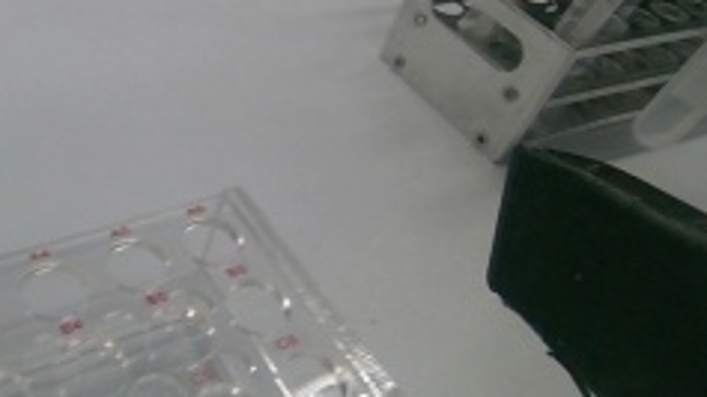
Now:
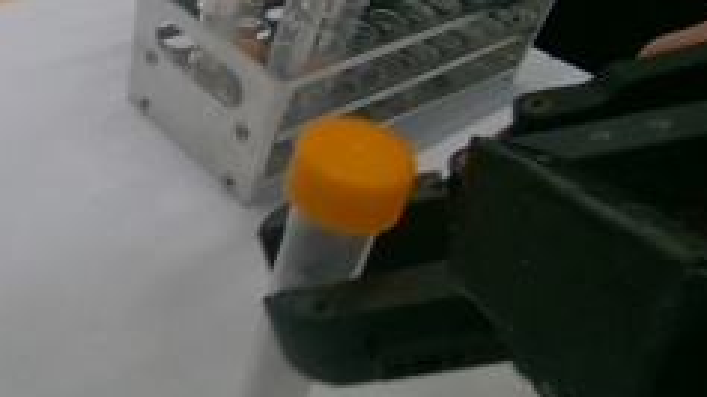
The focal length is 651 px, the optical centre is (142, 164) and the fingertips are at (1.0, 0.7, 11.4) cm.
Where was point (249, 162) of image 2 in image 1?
[511, 122]
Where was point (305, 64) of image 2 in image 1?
[593, 38]
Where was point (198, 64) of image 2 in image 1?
[467, 30]
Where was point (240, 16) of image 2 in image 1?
out of view
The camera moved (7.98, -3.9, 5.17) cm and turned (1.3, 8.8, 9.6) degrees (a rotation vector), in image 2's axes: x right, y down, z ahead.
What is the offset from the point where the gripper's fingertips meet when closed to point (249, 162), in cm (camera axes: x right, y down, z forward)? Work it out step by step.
In image 1: (511, 122)
Lens distortion: small
Corrected for the turn = (511, 122) rotated by (-1.3, -8.8, -9.6) degrees = (379, 91)
Disparity in x = 379 − 249 = 130 px
Pixels from centre = 379 − 142 = 237 px
Depth = (focal length × move right − pixels from centre × move ahead) ÷ disparity = (651 × 7.98 − 237 × 5.17) ÷ 130 = (5194.98 − 1225.29) ÷ 130 = 3969.69 ÷ 130 = 30.5 cm
Right of the camera = (x − centre x) × depth ÷ focal length = (249 − 142) × 30.5 ÷ 651 = 5.0 cm
Down from the camera = (y − centre y) × depth ÷ focal length = (162 − 164) × 30.5 ÷ 651 = -0.1 cm
From the fingertips = (right, down, depth) − fingertips = (5.0, -0.1, 30.5) − (1.0, 0.7, 11.4) = (4.0, -0.8, 19.1) cm
Between the fingers? no
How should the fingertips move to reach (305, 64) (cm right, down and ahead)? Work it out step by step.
In image 1: (593, 38)
Lens distortion: small
Corrected for the turn = (593, 38) rotated by (-1.3, -8.8, -9.6) degrees = (434, 4)
Disparity in x = 434 − 305 = 129 px
Pixels from centre = 434 − 142 = 292 px
Depth = (focal length × move right − pixels from centre × move ahead) ÷ disparity = (651 × 7.98 − 292 × 5.17) ÷ 129 = (5194.98 − 1509.64) ÷ 129 = 3685.34 ÷ 129 = 28.6 cm
Right of the camera = (x − centre x) × depth ÷ focal length = (305 − 142) × 28.6 ÷ 651 = 7.2 cm
Down from the camera = (y − centre y) × depth ÷ focal length = (64 − 164) × 28.6 ÷ 651 = -4.4 cm
From the fingertips = (right, down, depth) − fingertips = (7.2, -4.4, 28.6) − (1.0, 0.7, 11.4) = (6.2, -5.1, 17.2) cm
Between the fingers? no
